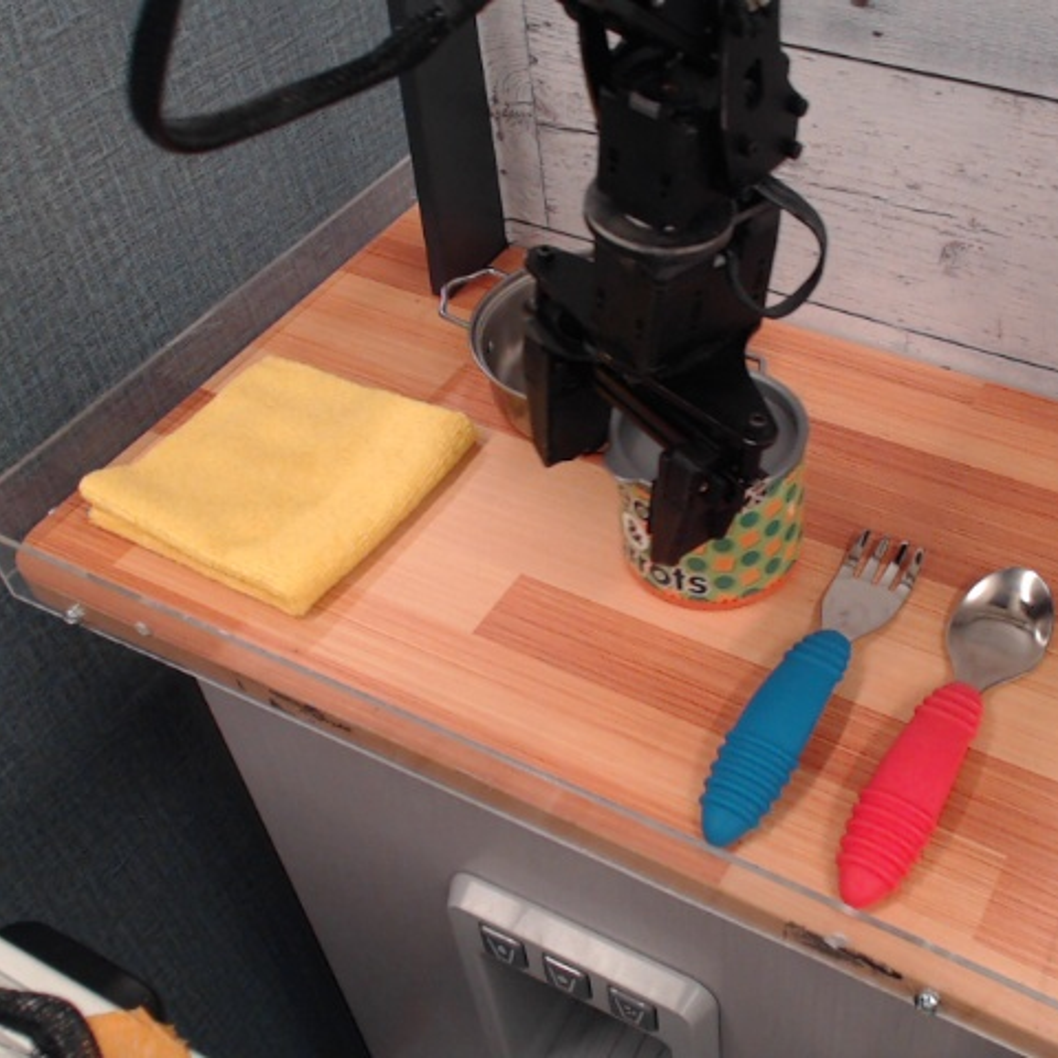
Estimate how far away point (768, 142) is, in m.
0.337
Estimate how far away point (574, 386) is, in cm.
42.4
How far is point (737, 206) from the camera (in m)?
0.357
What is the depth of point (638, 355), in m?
0.371
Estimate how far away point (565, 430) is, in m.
0.430
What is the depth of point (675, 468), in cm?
37.6
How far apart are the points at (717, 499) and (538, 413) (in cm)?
7.2
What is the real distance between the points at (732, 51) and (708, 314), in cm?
8.8
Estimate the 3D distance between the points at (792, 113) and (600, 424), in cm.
13.5
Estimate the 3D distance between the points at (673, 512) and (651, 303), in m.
0.064
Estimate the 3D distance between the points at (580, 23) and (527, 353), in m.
0.116
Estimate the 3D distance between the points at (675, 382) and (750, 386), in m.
0.021
